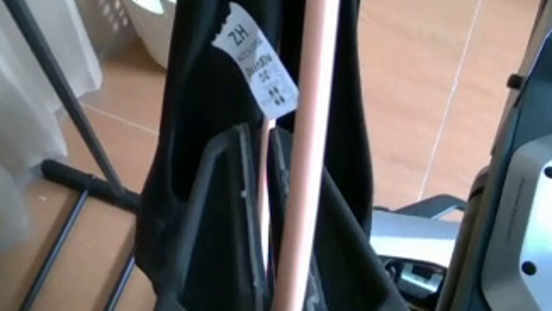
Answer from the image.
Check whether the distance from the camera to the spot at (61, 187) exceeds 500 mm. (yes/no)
Yes
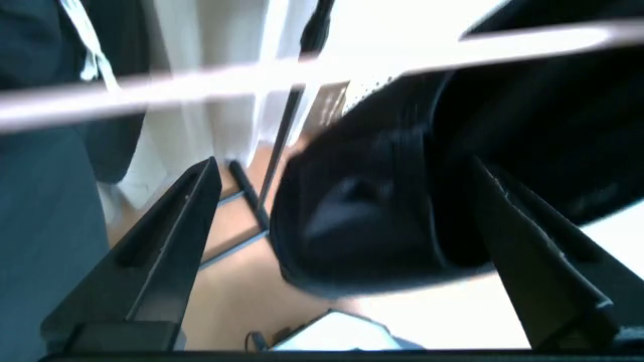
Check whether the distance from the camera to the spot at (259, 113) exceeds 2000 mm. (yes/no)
No
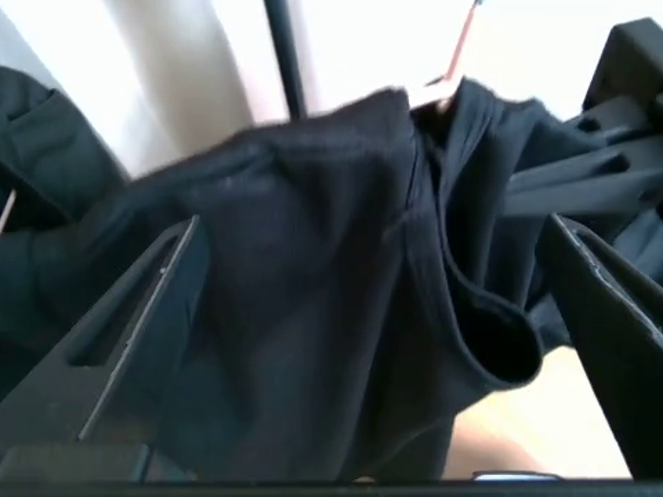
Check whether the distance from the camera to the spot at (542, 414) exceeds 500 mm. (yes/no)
Yes
